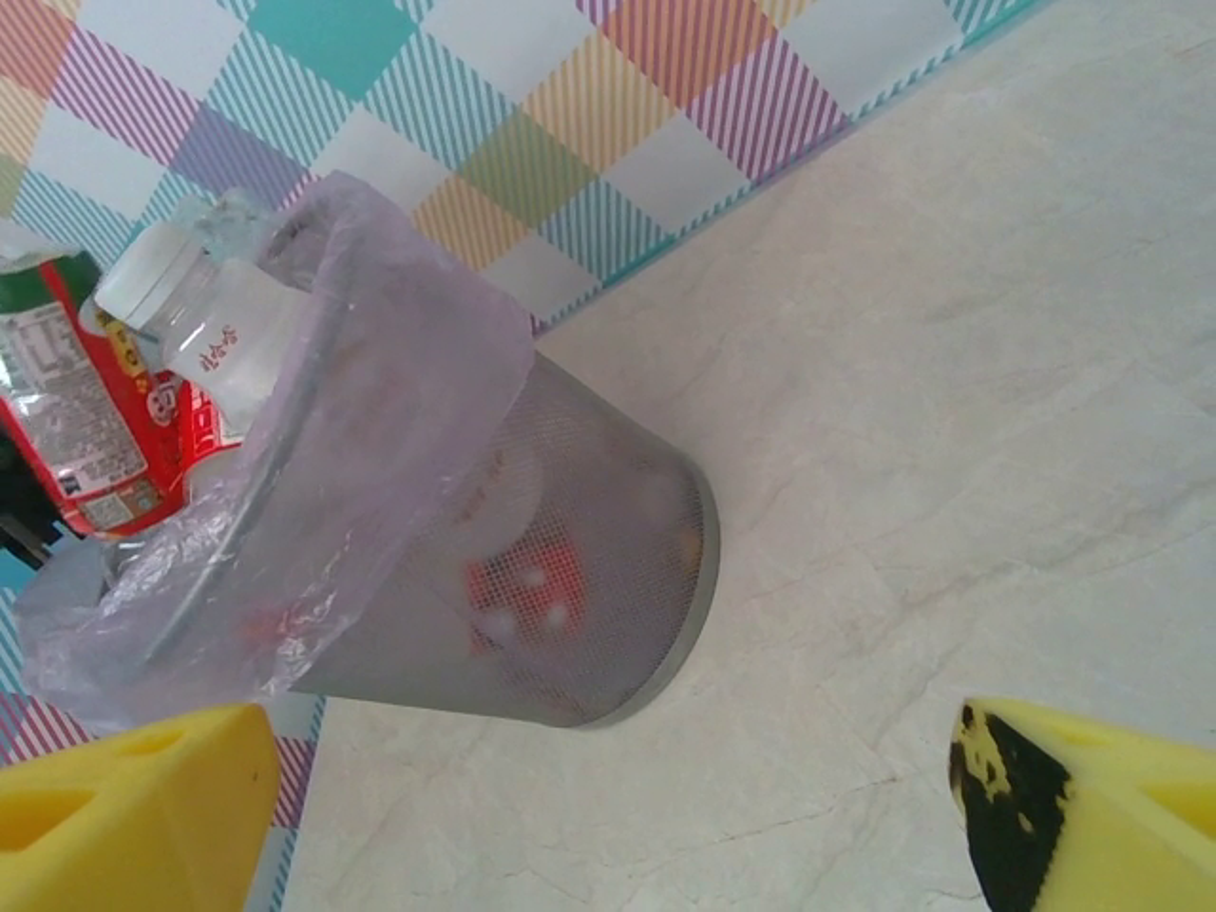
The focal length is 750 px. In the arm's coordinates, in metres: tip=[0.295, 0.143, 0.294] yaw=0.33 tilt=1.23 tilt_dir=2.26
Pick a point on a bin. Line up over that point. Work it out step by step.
Bin: at (570, 551)
Spot straight below the gripper: (1193, 896)
Error right in the image ≈ -0.196 m
Error up in the image ≈ 0.166 m
Image right, in the arm's axes = (cos(yaw), sin(yaw)) = (cos(0.33), sin(0.33)) = (0.946, 0.324)
Image up, in the arm's axes = (-sin(yaw), cos(yaw)) = (-0.324, 0.946)
Move = error right × image right + error up × image up = -0.196 × (0.946, 0.324) + 0.166 × (-0.324, 0.946) = (-0.239, 0.094) m
Goal = tip + move = (0.295, 0.143) + (-0.239, 0.094) = (0.056, 0.237) m
Distance to move = √((-0.239)² + 0.094²) = 0.257 m
Already lined up (within 0.02 m)? 0.257 ≥ 0.02, so no
